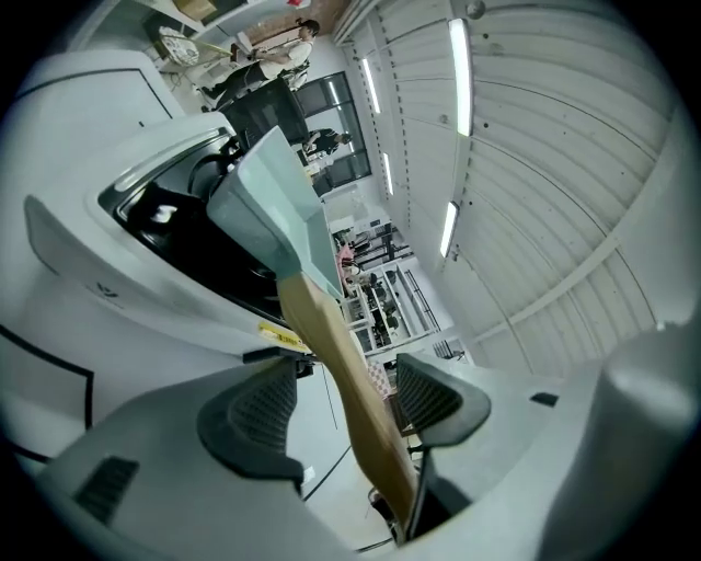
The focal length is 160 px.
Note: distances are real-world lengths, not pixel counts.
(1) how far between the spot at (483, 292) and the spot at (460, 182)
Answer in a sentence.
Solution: The vector from the spot at (483, 292) to the spot at (460, 182) has a length of 1.91 metres.
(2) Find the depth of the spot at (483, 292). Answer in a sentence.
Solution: The distance between the lens and the spot at (483, 292) is 2.50 metres.
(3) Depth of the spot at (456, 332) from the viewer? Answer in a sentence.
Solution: The range from the camera to the spot at (456, 332) is 3.30 metres.
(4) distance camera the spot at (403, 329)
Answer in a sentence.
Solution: The spot at (403, 329) is at a depth of 3.48 metres.
